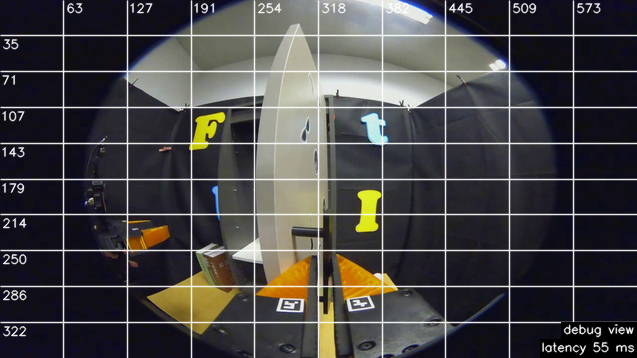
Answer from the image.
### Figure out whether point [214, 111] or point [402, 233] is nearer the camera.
point [214, 111]

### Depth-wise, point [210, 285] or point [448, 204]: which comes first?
point [210, 285]

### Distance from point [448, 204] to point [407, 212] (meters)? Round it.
0.35 m

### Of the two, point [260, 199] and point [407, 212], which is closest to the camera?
point [260, 199]

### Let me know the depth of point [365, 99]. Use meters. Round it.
1.04 m

